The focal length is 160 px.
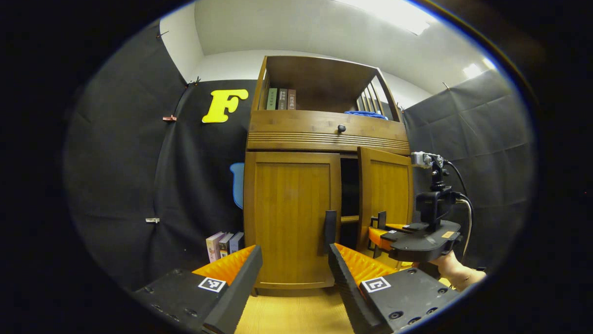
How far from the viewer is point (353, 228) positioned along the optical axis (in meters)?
0.419

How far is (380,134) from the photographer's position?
0.487 m

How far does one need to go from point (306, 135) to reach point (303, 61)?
53.8 centimetres

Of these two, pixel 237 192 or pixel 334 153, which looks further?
pixel 237 192

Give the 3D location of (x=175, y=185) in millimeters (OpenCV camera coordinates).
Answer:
(-728, 118, 733)

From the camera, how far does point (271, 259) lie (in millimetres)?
392

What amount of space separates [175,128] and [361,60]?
7.725 ft

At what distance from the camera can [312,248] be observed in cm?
40.4

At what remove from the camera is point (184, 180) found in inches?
30.03

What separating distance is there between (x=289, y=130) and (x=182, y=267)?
1108mm

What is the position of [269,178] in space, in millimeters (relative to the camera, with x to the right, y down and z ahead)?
(-76, 35, 439)

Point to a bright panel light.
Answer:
(374, 10)

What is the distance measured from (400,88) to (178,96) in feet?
8.459

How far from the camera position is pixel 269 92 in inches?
29.50

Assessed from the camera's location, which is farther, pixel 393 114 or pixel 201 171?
pixel 201 171

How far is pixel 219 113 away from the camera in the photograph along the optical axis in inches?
35.81

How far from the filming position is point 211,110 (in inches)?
35.48

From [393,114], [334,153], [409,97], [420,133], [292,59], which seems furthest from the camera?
[409,97]
